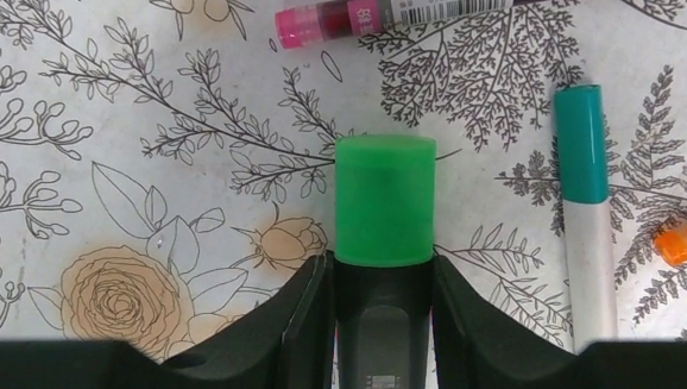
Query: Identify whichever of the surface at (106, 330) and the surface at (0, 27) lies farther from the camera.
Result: the surface at (106, 330)
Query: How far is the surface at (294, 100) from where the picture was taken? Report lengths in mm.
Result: about 141 mm
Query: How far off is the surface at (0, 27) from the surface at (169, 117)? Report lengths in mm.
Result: about 48 mm
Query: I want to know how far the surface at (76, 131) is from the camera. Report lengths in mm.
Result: about 148 mm
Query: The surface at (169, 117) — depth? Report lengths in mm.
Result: about 145 mm
